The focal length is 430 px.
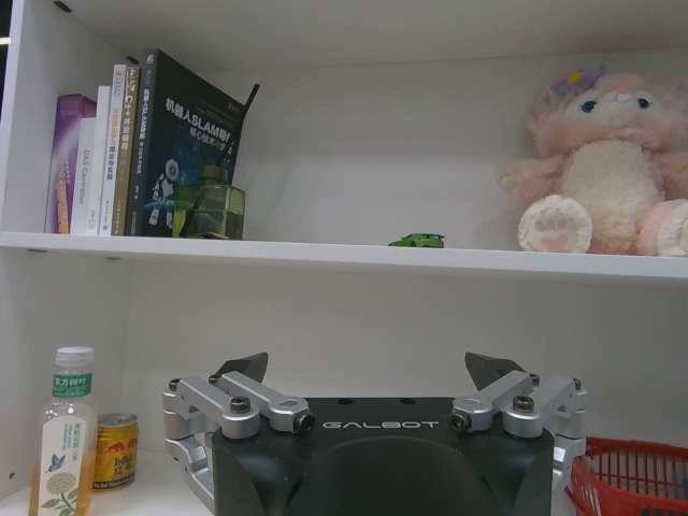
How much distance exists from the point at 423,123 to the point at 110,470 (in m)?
0.671

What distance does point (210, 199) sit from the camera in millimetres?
580

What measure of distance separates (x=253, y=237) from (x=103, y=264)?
0.802ft

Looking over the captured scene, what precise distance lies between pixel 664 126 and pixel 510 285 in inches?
10.40

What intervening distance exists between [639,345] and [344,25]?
59.8 centimetres

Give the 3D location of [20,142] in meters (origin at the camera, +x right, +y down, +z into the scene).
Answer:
(-0.416, -0.155, 0.538)

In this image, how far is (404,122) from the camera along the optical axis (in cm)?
65.6

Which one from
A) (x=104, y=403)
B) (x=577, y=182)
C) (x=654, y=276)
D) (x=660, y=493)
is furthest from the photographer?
(x=104, y=403)

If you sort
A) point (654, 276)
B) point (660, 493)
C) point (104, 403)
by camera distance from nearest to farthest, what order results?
point (654, 276) → point (660, 493) → point (104, 403)

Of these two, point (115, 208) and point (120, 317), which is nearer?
point (115, 208)

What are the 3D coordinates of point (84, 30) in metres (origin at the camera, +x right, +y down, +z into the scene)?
(-0.388, -0.346, 0.623)

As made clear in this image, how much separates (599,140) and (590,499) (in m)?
0.413

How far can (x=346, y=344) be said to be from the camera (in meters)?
0.654

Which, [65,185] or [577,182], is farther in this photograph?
[65,185]

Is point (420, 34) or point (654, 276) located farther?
point (420, 34)

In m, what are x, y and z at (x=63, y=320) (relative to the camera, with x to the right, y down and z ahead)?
(-0.410, 0.085, 0.611)

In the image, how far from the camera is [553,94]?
56.5cm

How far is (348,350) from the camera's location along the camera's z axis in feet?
2.140

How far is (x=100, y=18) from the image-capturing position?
1.984 ft

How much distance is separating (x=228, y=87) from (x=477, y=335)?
582 millimetres

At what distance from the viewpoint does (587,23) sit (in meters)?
0.544

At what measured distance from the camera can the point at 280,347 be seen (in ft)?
2.220

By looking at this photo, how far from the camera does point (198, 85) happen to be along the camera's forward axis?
2.012ft
